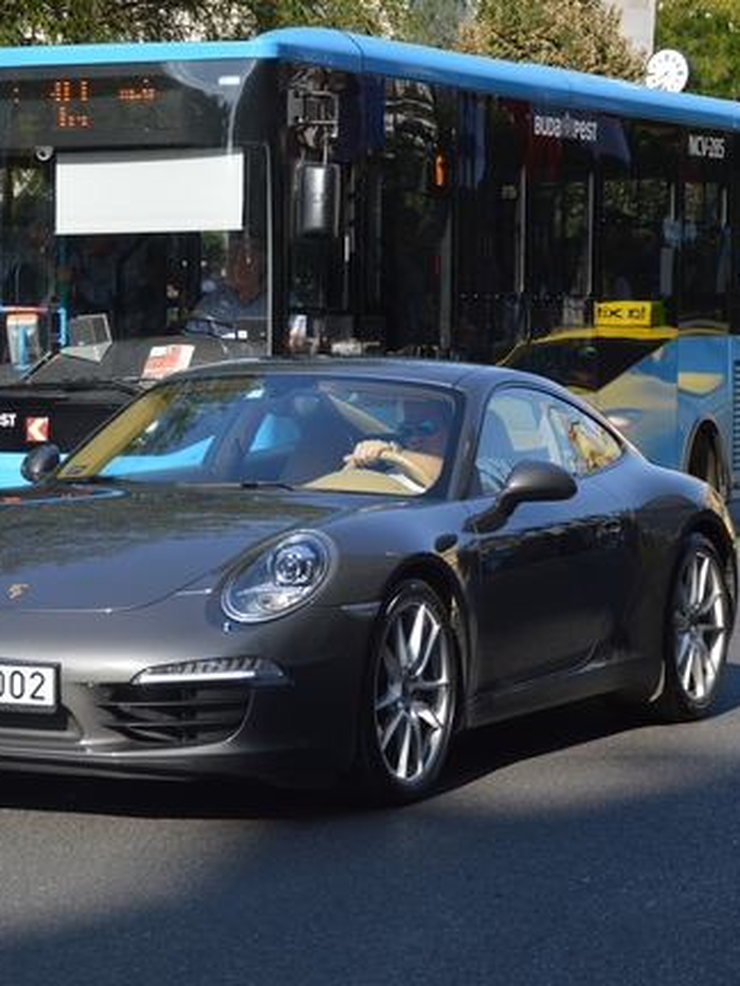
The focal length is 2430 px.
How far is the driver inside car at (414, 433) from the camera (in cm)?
787.5
